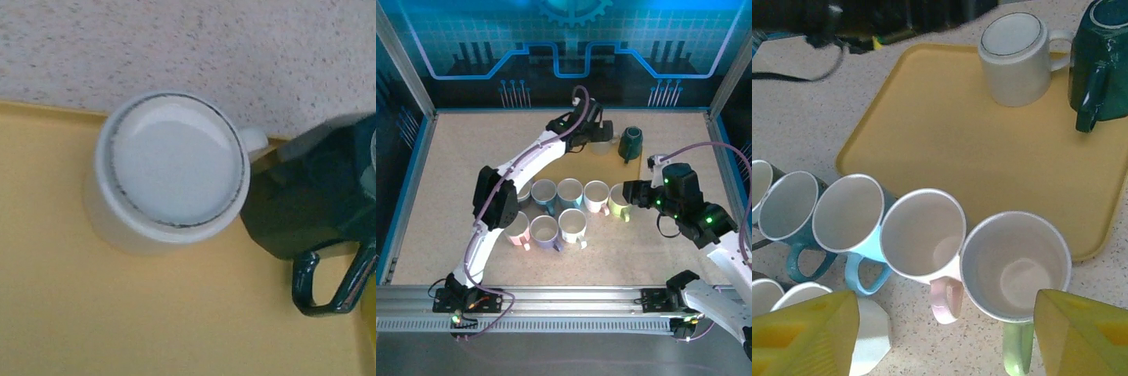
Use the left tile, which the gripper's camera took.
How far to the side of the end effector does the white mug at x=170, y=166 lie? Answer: Left: 0.2 centimetres
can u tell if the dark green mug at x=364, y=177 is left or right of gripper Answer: Right
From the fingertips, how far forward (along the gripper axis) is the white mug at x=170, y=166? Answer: About 9.5 centimetres
